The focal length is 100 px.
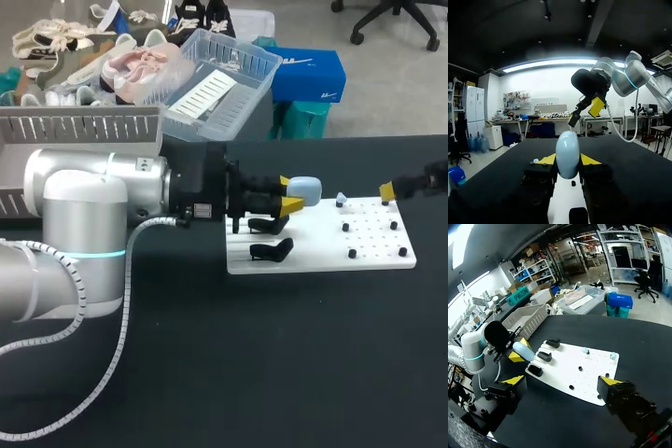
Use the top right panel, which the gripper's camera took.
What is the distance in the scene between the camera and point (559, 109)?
9.927 feet

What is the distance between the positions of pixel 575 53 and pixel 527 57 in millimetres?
1571

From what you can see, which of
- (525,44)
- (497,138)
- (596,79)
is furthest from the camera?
(525,44)

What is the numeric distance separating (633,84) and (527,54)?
11.335 feet

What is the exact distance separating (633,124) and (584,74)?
3.74 m

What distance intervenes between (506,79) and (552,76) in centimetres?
188.0

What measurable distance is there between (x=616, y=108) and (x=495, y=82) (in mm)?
4511

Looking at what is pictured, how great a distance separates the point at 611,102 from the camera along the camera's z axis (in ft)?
9.59

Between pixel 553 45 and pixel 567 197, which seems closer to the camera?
pixel 567 197

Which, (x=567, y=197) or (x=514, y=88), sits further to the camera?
(x=514, y=88)

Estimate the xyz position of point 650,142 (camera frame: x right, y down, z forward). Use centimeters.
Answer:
(252.1, 82.0, 179.0)

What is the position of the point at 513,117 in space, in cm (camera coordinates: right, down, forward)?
(-163.3, 15.2, 318.2)

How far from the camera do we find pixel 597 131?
2886 mm

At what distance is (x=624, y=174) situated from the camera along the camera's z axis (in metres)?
0.20

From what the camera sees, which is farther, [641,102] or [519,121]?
[641,102]

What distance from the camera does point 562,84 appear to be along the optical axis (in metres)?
3.13

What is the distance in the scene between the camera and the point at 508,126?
9.960 ft

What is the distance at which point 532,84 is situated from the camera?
3.21 metres

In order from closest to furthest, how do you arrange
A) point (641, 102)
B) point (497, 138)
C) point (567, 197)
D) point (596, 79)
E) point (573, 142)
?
point (573, 142) → point (567, 197) → point (596, 79) → point (497, 138) → point (641, 102)

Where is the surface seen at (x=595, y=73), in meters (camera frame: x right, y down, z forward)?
(0.119, -0.134, 0.308)

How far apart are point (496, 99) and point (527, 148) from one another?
12.075ft

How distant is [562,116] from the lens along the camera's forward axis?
109.23 inches

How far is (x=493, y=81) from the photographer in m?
3.01
